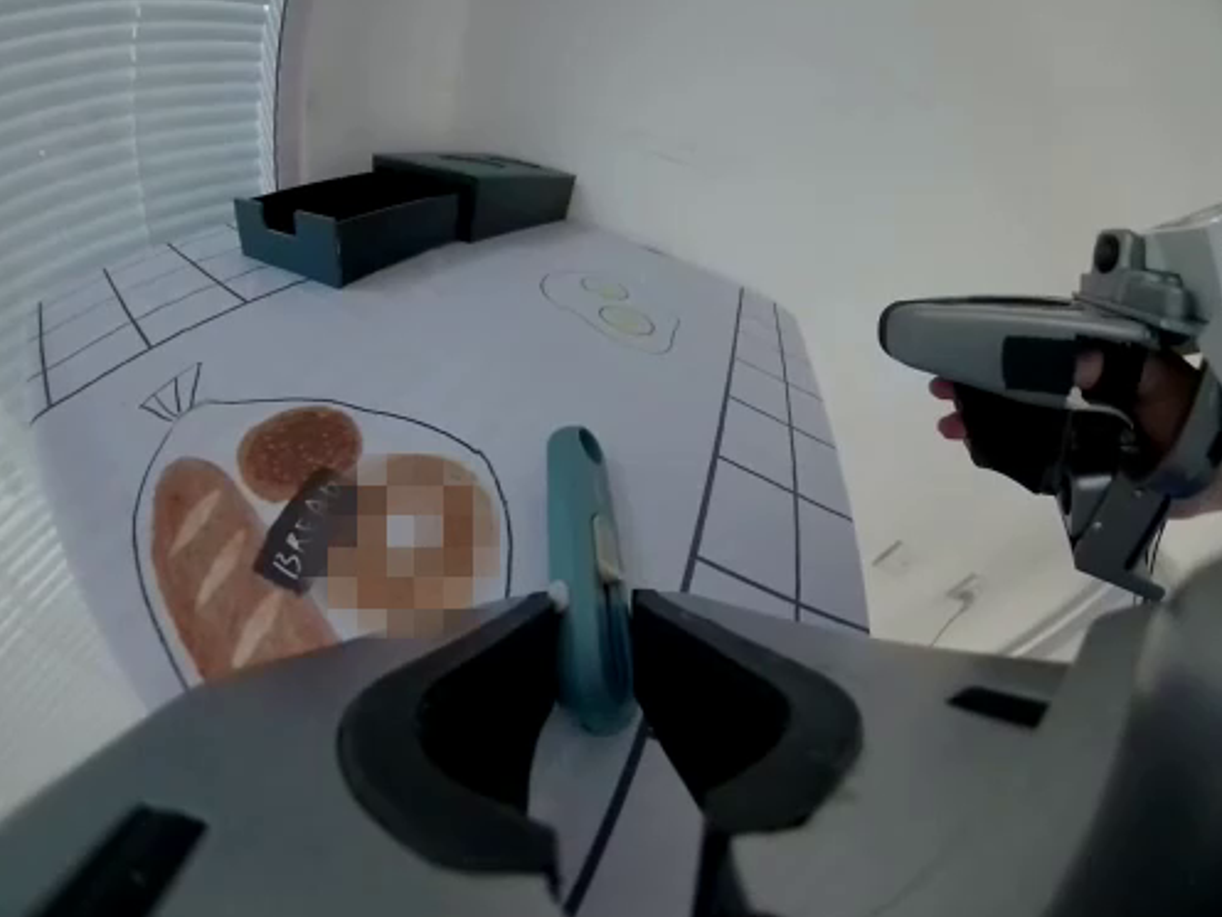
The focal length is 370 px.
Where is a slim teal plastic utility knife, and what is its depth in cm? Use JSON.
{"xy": [575, 518], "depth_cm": 11.6}
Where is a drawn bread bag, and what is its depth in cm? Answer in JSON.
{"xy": [259, 533], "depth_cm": 9.9}
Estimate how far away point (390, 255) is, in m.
0.257
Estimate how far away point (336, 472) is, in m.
0.126
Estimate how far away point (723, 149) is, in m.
0.397
